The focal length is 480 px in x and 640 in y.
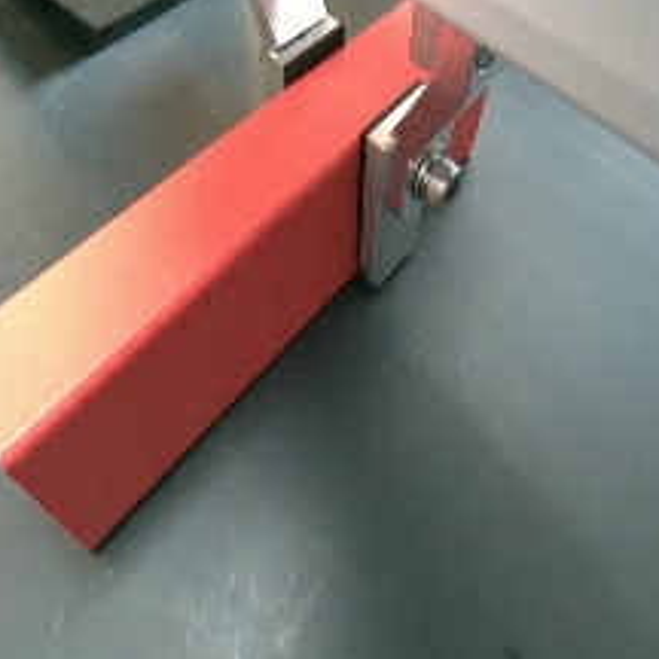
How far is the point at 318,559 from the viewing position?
4.33 inches

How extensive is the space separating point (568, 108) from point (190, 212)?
15.1 cm

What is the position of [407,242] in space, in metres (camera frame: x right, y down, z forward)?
(0.023, -0.020, 0.143)

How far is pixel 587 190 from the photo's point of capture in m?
0.163

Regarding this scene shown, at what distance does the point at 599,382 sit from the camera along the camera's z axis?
130mm

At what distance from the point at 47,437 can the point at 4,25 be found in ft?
0.604

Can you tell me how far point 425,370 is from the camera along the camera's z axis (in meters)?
0.132

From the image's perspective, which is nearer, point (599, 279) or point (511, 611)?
point (511, 611)

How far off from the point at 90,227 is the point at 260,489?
89mm

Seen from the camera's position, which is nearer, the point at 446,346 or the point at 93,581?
the point at 93,581

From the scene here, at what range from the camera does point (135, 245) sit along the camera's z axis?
109mm

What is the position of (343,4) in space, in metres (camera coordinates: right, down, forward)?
(0.006, -0.112, 0.213)

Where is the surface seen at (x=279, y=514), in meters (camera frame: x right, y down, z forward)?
(-0.012, 0.033, 0.114)

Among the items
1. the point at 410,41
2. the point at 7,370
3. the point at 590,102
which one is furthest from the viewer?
the point at 410,41

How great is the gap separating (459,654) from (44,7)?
25.0 cm

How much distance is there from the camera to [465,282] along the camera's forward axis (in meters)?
0.145

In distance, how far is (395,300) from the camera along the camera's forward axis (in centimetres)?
14.2

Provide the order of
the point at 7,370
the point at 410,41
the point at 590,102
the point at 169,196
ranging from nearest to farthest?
the point at 590,102 < the point at 7,370 < the point at 169,196 < the point at 410,41

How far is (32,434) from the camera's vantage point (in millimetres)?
89

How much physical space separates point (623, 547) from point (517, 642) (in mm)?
32

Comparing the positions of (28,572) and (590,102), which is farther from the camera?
(28,572)

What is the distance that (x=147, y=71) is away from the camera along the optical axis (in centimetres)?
18.9

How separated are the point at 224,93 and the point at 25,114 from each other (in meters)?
0.075
